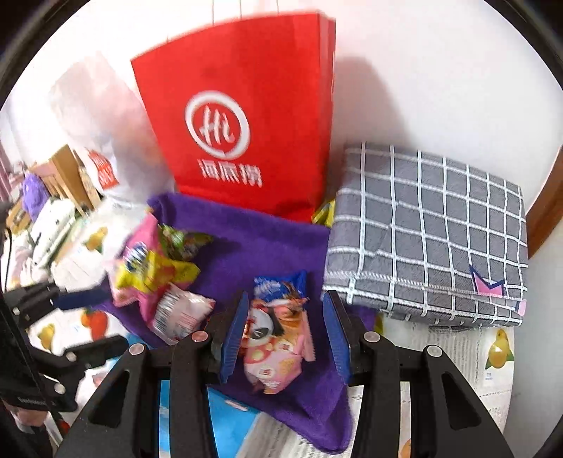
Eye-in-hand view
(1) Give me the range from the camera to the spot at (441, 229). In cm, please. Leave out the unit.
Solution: 22.8
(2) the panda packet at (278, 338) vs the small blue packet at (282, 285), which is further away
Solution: small blue packet
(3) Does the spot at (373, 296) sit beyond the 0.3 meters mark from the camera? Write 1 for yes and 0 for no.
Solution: 0
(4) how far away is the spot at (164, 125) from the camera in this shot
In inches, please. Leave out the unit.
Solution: 8.6
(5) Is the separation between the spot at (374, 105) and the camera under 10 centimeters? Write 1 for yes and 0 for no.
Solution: 0
